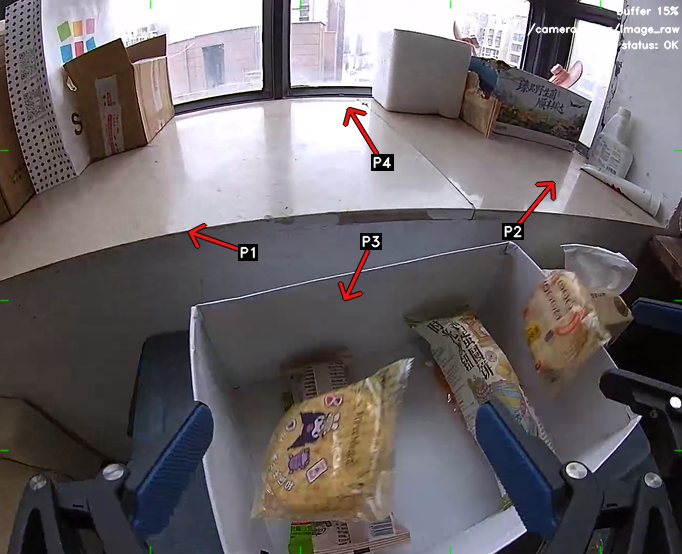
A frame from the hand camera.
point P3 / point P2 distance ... 15.4 inches
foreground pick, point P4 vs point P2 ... Point P2
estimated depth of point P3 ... 9.8 inches
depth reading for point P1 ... 10.1 inches
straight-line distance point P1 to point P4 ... 18.1 inches
